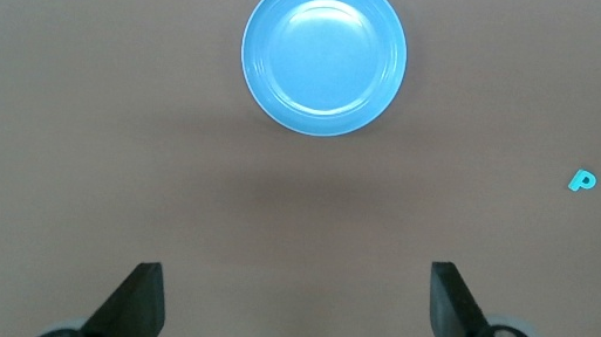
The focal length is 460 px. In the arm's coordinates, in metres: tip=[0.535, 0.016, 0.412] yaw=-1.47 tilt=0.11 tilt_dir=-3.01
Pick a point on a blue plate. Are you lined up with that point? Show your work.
Blue plate: pixel (325, 46)
Spot straight below the gripper: (317, 85)
Error right in the image: about 0.011 m
Error up in the image: about 0.048 m
Image right, in the arm's axes = (cos(yaw), sin(yaw)) = (cos(-1.47), sin(-1.47)) = (0.101, -0.995)
Image up, in the arm's axes = (-sin(yaw), cos(yaw)) = (0.995, 0.101)
Move = error right * image right + error up * image up = 0.011 * (0.101, -0.995) + 0.048 * (0.995, 0.101) = (0.049, -0.006) m
Target = tip + move = (0.535, 0.016) + (0.049, -0.006) = (0.584, 0.010) m
Length of the move = sqrt(0.049^2 + (-0.006)^2) = 0.049 m
Lined up (within 0.02 m)? 0.049 >= 0.02, so no
